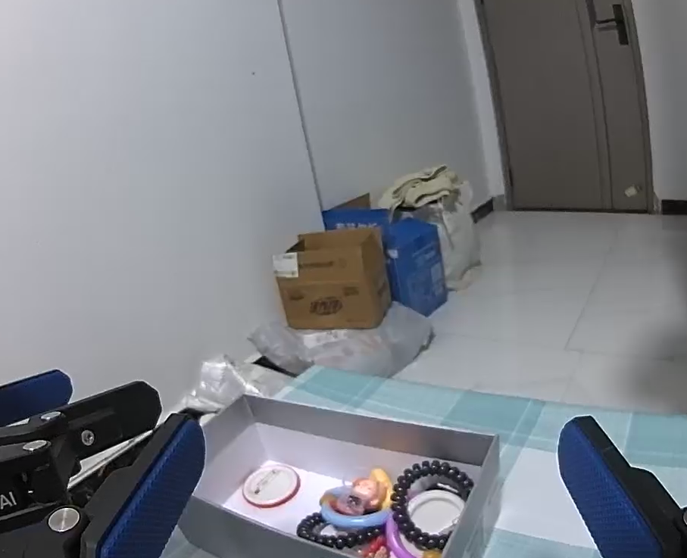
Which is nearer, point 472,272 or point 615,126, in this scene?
point 472,272

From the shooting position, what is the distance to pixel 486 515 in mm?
211

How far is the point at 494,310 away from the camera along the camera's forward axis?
55.51 inches

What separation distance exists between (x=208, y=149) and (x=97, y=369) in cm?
59.4

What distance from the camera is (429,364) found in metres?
1.204

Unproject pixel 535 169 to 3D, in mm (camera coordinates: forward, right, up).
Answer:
(2328, 1031, 597)

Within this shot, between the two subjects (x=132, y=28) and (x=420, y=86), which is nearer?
(x=132, y=28)

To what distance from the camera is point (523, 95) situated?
221.3 centimetres

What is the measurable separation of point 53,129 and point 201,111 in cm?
39.1

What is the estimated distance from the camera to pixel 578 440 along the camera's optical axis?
91mm

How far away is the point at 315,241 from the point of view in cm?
130.3

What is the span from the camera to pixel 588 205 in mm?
2207

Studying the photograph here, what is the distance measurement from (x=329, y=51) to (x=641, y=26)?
1539mm

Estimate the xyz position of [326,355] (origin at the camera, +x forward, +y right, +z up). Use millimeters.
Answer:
(1119, -43, -184)

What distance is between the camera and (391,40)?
169.9 cm

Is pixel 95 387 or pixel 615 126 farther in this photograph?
pixel 615 126

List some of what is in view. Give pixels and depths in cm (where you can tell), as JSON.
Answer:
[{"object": "red-rimmed round disc", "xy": [271, 486], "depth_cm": 30.1}, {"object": "black bead bracelet", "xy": [436, 478]}, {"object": "purple ring", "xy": [398, 547]}, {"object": "cartoon charm", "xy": [357, 501], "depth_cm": 23.9}]

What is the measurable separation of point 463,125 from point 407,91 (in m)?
0.549
